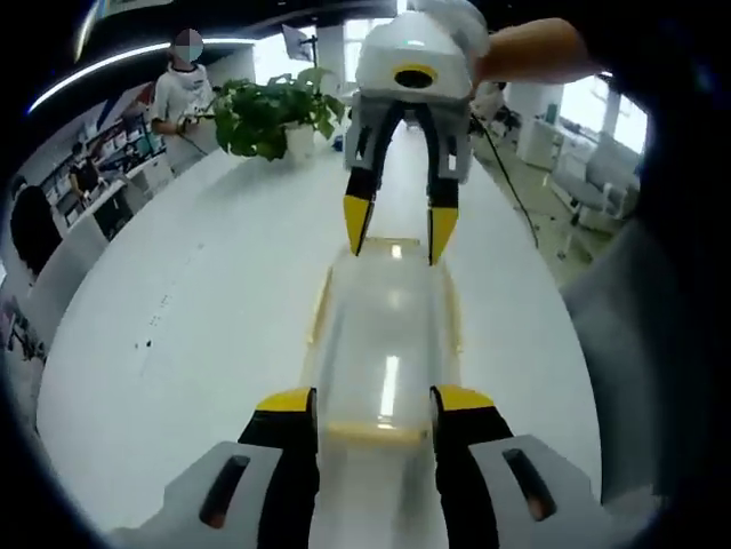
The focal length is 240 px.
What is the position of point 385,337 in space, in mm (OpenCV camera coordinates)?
(13, 66, 246)

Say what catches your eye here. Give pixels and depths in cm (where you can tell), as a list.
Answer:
- grey sleeve [640,379]
- green potted plant [268,114]: 43.3 cm
- white tabletop [184,343]: 23.1 cm

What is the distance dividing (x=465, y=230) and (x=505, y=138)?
4321 mm

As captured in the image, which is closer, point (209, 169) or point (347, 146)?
point (347, 146)

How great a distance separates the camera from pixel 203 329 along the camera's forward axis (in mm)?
247

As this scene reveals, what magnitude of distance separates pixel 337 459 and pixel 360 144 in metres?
0.256

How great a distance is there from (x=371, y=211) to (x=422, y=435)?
0.640ft

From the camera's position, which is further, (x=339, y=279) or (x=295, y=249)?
(x=295, y=249)

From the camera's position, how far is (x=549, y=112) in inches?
90.00

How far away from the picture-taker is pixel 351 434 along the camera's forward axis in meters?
0.177

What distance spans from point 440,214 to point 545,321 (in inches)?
8.29

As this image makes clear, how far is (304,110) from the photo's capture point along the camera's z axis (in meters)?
0.494

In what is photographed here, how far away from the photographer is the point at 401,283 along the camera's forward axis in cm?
29.8

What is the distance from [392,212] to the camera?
0.410 m

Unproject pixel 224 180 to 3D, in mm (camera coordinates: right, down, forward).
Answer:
(-446, -283, 589)

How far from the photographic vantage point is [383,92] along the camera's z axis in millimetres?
135

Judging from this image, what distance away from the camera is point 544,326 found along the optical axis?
242 millimetres

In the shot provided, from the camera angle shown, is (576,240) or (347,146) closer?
(347,146)
